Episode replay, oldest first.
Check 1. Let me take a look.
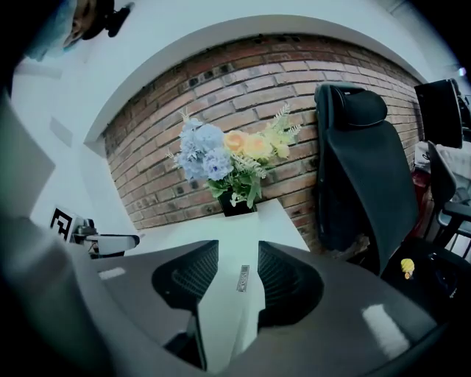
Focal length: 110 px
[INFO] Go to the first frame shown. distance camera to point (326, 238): 39.4 cm.
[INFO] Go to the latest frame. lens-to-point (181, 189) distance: 45.5 cm.
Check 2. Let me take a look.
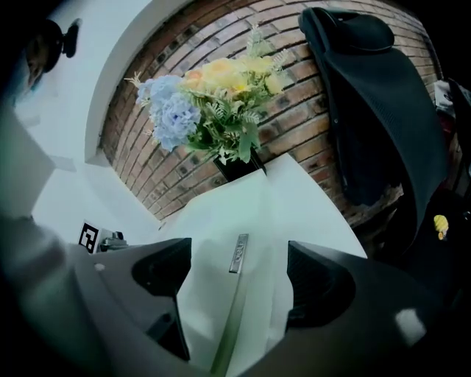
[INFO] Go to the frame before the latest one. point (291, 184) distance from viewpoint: 40.6 cm.
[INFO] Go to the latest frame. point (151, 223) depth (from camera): 64.0 cm.
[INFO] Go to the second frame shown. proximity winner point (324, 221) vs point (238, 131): Point (324, 221).
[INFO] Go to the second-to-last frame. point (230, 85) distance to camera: 33.4 cm.
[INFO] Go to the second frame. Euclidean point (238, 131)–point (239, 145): 2.4 cm.
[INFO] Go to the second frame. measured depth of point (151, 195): 55.9 cm.
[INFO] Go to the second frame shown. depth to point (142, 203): 61.8 cm.
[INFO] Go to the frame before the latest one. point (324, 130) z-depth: 26.0 cm.
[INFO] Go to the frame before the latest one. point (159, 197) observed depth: 47.7 cm.
